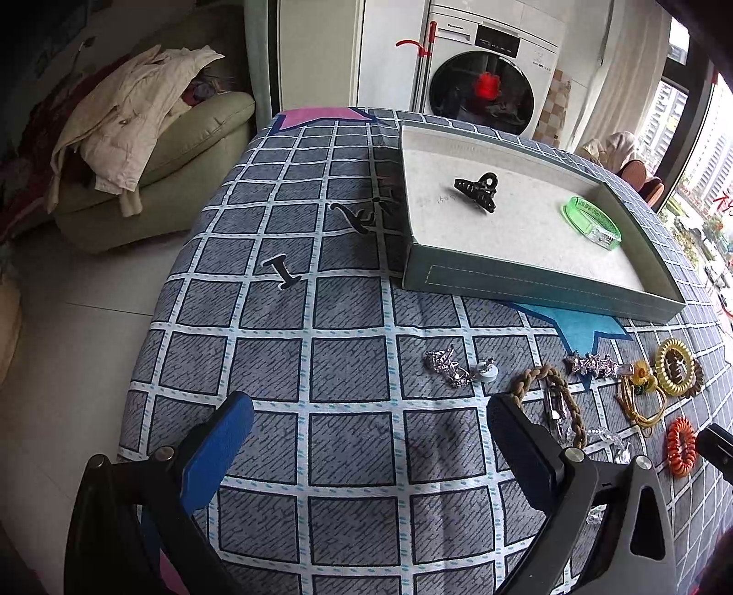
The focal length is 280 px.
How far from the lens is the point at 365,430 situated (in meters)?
0.119

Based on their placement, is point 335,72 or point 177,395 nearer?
point 177,395

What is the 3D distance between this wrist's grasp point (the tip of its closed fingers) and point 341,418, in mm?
20

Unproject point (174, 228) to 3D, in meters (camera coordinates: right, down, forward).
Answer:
(-0.700, -0.305, 0.804)

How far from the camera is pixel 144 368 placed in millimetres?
121

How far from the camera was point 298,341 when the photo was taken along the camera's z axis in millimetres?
143

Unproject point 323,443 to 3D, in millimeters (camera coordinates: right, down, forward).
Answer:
(-21, 58, 116)

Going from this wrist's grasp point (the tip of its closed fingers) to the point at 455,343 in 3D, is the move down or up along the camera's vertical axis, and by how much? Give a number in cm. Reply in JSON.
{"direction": "up", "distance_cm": 1.8}

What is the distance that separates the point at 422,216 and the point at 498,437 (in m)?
0.164

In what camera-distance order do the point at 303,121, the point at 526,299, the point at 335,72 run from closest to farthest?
the point at 526,299
the point at 303,121
the point at 335,72

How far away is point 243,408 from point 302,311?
0.068 m

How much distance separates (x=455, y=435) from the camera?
117 mm

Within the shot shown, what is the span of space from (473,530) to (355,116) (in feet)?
1.529

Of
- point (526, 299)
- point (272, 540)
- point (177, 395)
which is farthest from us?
point (526, 299)

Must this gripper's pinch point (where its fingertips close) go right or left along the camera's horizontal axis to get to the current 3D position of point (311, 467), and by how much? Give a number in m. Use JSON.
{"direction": "left", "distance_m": 0.025}

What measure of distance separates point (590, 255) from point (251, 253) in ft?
0.945

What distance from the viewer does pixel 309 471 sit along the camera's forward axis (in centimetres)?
10.8

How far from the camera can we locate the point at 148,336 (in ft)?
0.435

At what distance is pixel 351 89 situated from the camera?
75.2 centimetres

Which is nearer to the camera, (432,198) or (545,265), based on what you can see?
(545,265)

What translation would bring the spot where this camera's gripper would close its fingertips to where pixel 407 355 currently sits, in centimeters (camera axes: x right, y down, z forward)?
(1.9, -1.4, 0.8)

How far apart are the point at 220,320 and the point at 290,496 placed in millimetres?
102

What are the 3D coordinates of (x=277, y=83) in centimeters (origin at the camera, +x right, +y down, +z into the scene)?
(-32.6, -81.3, 71.6)

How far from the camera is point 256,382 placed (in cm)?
12.9

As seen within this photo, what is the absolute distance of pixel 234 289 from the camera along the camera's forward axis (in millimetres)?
161

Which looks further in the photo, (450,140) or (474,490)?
(450,140)

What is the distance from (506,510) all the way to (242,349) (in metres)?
0.156
